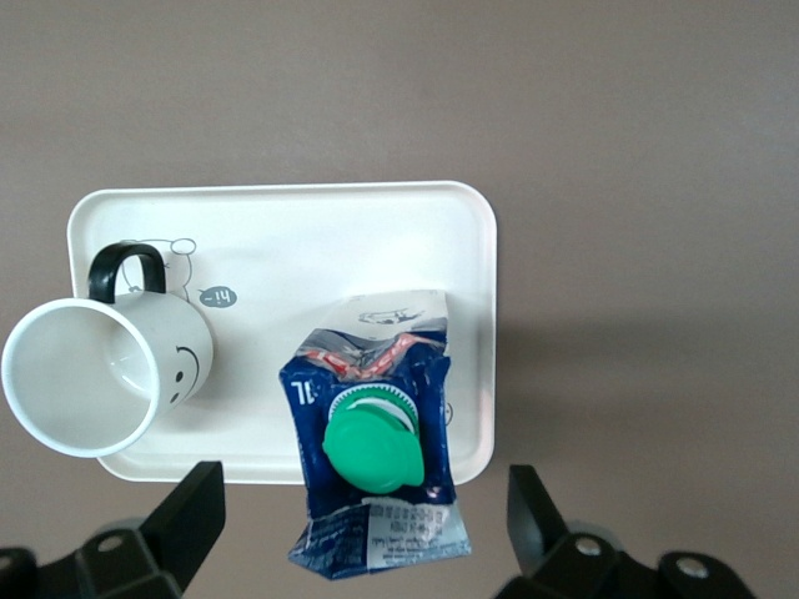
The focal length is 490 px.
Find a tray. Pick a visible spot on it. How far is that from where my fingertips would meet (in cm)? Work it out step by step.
Where the fingertips would meet: pixel (370, 477), depth ≈ 16.4 cm
Tray: pixel (262, 256), depth ≈ 35.1 cm
Ahead = object depth - fingertip depth = 35.1 - 16.4 = 18.7 cm
Right of the fingertips ≈ -9.1 cm
Down from the fingertips ≈ -9.2 cm
Straight-line distance = sqrt(ahead^2 + right^2 + down^2) = sqrt(18.7^2 + (-9.1)^2 + (-9.2)^2) = 22.7 cm
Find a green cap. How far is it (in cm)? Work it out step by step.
Location: (372, 448)
Opposite edges: (364, 384), (378, 493)
Span in the image = sqrt((378 - 364)^2 + (493 - 384)^2) = 110 px
Actual span ≈ 4.0 cm
Distance from the camera = focal length * actual span / span in the image = 490 * 4.0 / 110 = 17.8 cm
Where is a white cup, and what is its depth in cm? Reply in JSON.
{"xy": [98, 365], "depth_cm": 33.6}
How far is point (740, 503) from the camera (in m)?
0.354
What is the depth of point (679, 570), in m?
0.096
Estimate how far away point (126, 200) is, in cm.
35.3
